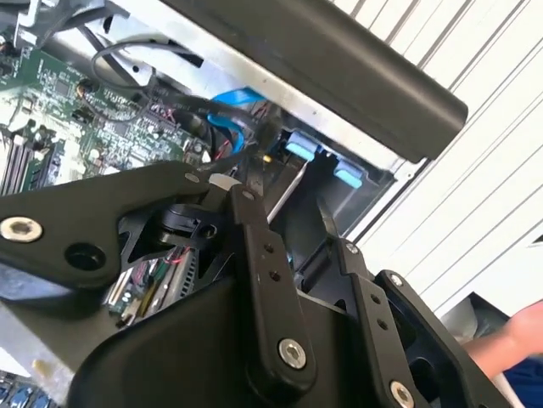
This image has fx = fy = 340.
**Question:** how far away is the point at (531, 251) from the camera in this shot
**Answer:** 532 mm

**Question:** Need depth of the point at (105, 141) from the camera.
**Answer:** 329 mm

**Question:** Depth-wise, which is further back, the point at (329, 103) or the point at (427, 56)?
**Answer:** the point at (427, 56)

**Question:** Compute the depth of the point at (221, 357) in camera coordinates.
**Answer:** 66 mm

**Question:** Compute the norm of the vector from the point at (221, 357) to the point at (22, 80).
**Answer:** 353 mm

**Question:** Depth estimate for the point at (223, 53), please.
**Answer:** 150 mm

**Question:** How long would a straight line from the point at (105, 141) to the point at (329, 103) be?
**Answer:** 255 mm

